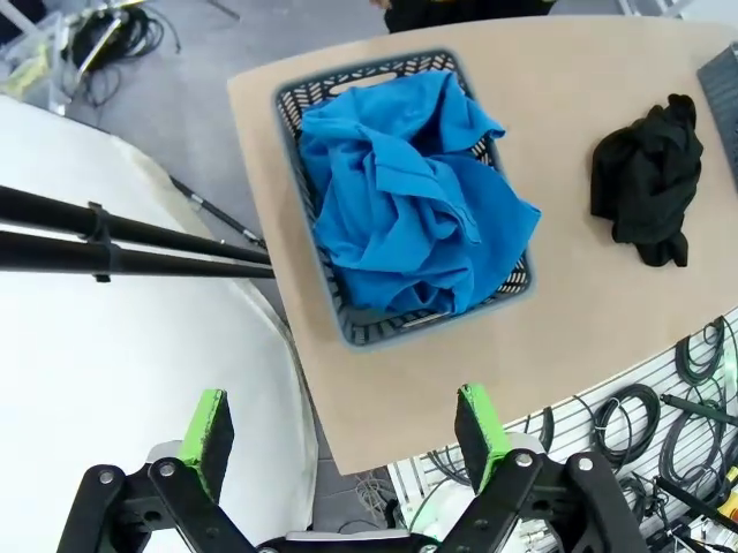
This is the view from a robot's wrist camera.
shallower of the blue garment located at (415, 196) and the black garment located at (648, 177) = blue garment
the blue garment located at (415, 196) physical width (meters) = 0.205
